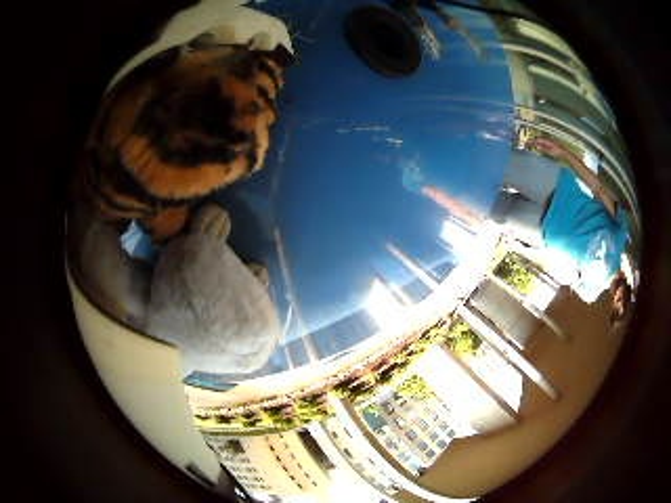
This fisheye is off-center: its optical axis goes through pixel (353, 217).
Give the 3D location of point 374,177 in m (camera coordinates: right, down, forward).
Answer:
(0.019, -0.045, 0.124)

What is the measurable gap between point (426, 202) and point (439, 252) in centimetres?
14.9

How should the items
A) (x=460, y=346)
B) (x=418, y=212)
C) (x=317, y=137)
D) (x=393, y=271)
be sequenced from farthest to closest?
(x=460, y=346) → (x=393, y=271) → (x=418, y=212) → (x=317, y=137)

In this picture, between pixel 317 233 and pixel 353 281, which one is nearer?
pixel 317 233

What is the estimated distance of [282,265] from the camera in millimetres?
120

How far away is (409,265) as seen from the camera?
0.234 metres

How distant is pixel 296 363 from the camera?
0.772 ft

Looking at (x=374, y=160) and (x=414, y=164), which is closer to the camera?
(x=374, y=160)

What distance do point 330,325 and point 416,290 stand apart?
0.683 ft

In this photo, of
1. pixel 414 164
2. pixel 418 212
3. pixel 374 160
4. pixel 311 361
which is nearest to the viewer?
pixel 374 160

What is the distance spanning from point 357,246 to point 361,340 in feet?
0.950

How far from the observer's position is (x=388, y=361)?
133.11 inches

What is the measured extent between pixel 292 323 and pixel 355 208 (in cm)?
15.0

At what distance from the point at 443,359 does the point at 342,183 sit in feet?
24.188

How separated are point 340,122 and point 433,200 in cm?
14.8

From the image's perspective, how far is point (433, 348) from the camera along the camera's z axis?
4658 mm

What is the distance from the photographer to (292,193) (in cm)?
9.8

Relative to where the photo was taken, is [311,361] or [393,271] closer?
[393,271]

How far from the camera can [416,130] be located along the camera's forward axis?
12.1cm

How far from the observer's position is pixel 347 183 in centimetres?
11.5

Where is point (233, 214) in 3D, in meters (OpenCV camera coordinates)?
(-0.073, -0.011, 0.085)

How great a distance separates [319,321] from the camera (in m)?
0.190

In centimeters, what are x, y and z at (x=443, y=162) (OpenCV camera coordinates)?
(11.0, -8.2, 16.0)
